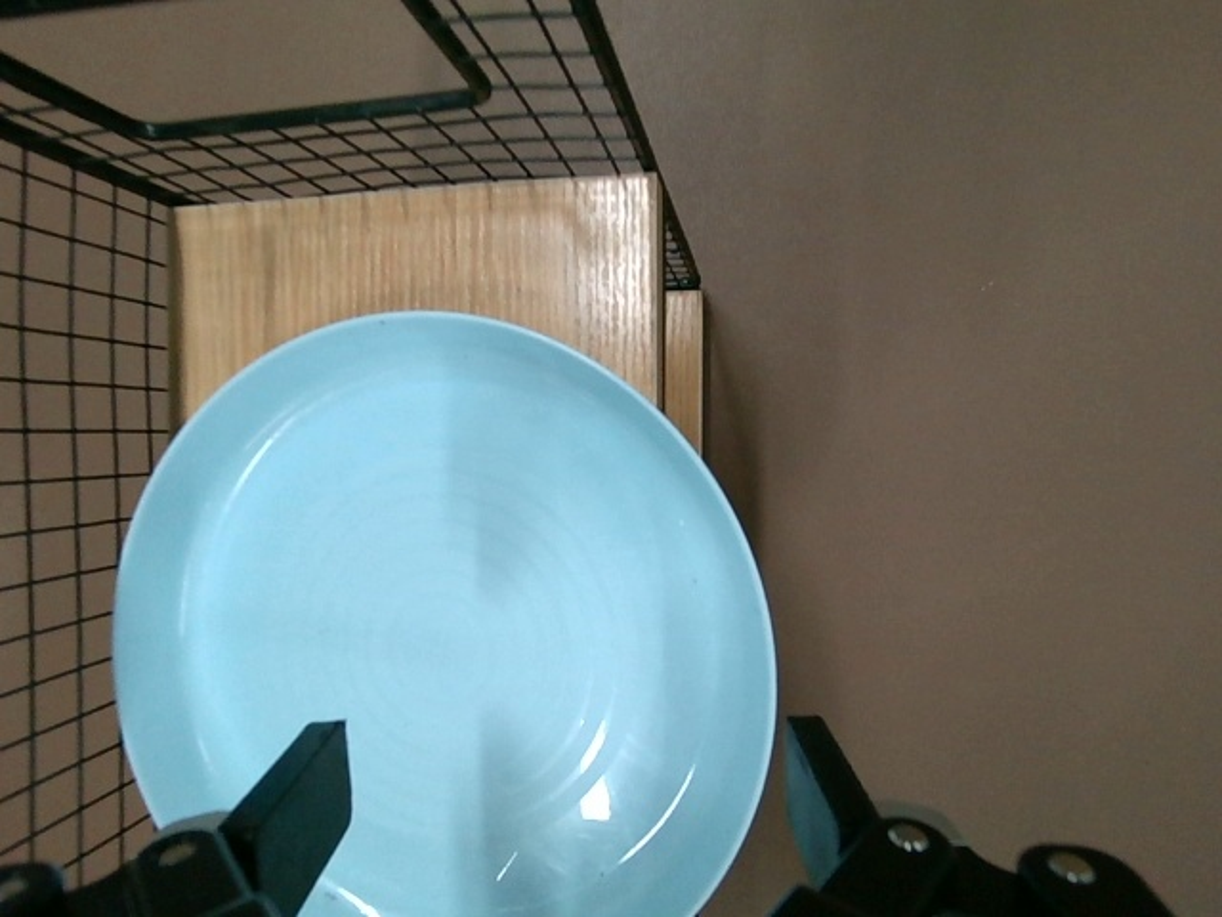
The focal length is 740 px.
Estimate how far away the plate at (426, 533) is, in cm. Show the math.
True span ≈ 15.9 cm
Edge pixels: (115, 615), (766, 615)
Apparent span = 766 − 115 = 651 px
Distance from the camera = focal length × true span ÷ apparent span = 740 × 15.9 ÷ 651 = 18.1 cm
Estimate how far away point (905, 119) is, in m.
0.334
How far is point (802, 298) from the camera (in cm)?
34.4
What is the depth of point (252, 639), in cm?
19.2
